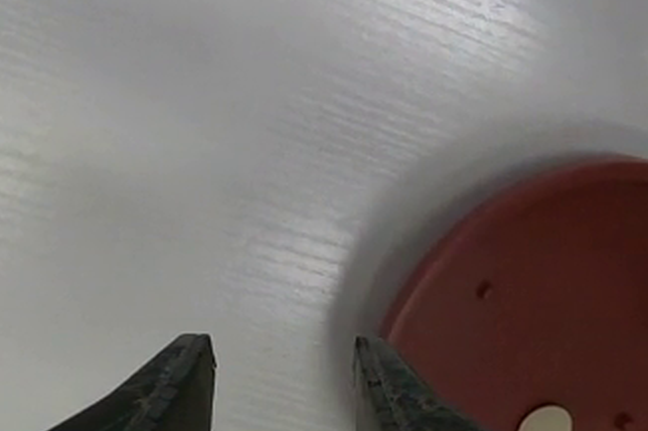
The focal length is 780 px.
Q: Where does the red lid at <559, 308> sit laterally compared with the fingertips (cm)?
A: 8.7 cm to the right
Q: With 20 cm more along my pointing direction, would I still be short of the red lid at <559, 308>?
A: no
